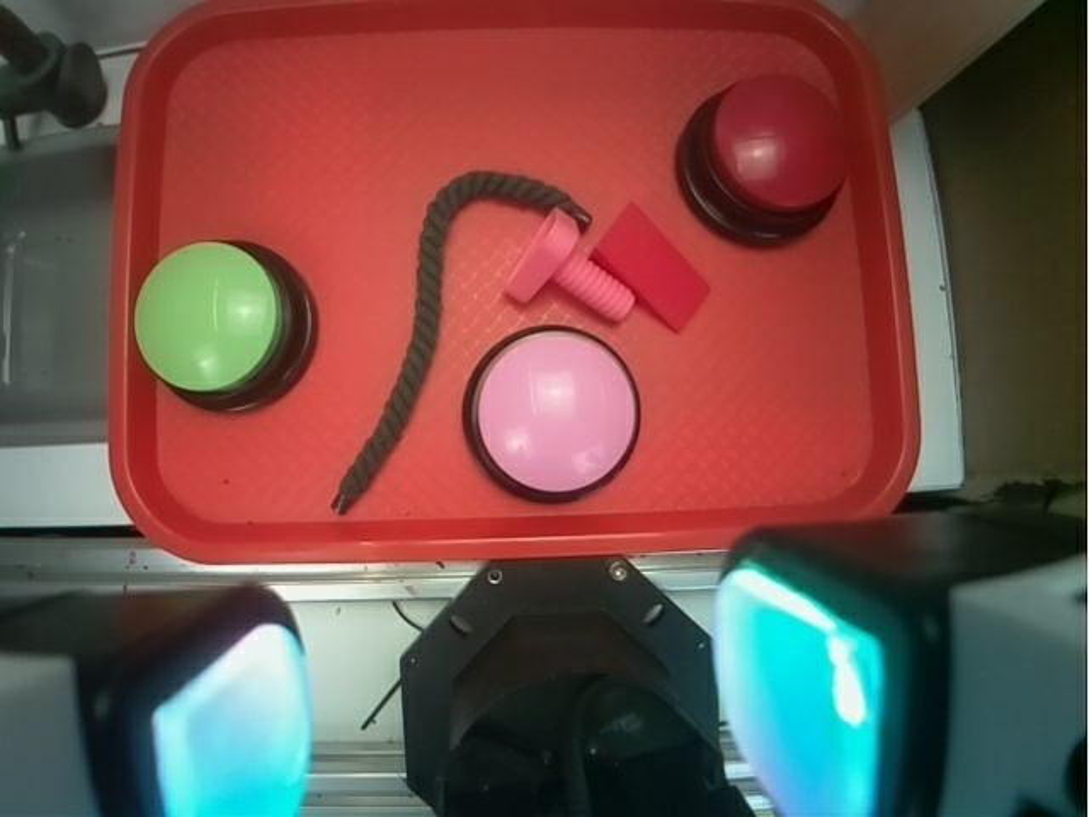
[request] For a two-finger grasp, how wide is the pink button at 555,412 (inches)?
[reply] 3.1 inches
[request] Now determine: the pink button at 555,412 or the red tray at 339,102, which is farther from the camera?
[reply] The red tray
[request] Checking: how far is the red wedge at 655,264 from my camera right now (inches)?
[reply] 10.9 inches
